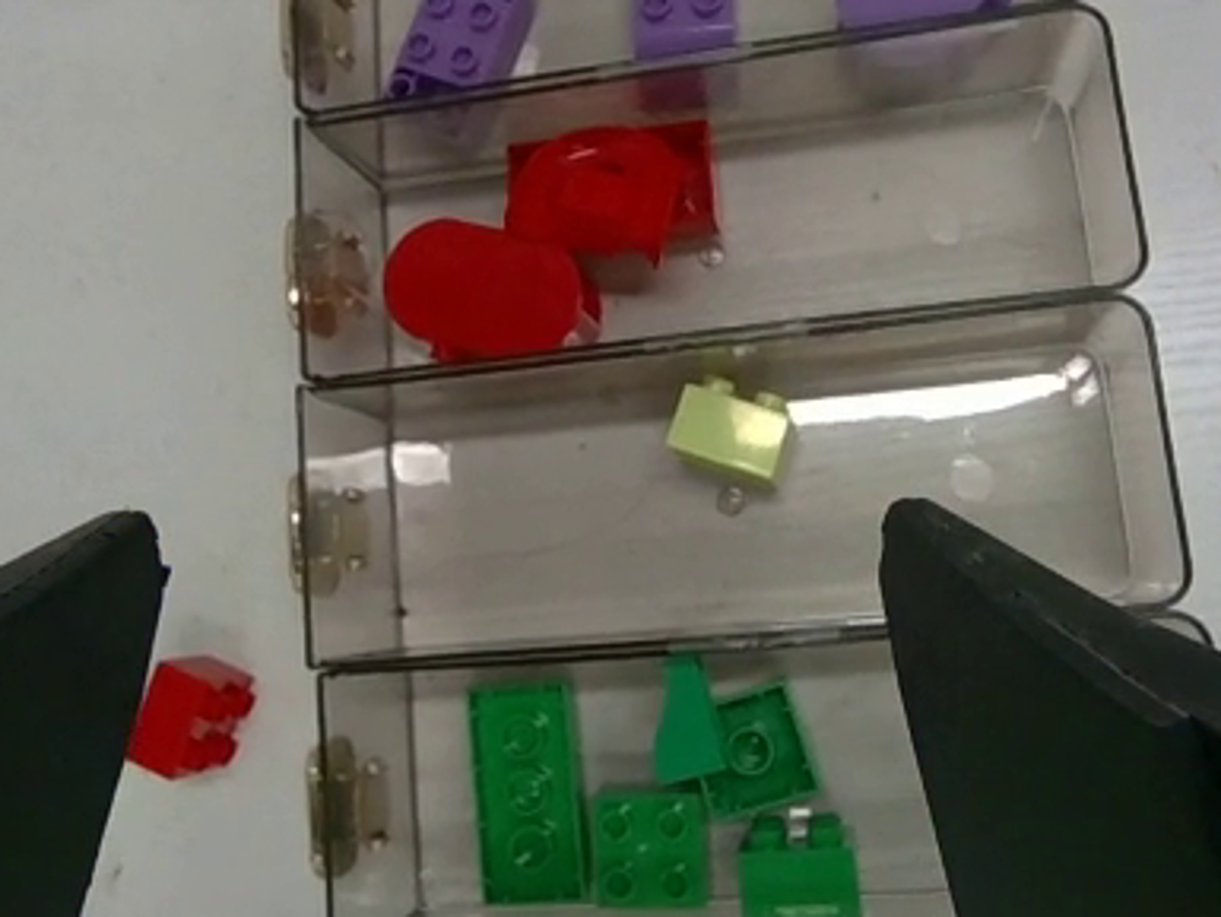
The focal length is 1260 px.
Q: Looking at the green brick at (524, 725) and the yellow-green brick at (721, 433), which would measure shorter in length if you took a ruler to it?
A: The yellow-green brick.
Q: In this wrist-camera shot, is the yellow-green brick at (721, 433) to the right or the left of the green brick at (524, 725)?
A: Right.
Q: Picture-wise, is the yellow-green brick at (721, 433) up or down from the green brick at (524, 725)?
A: Up.
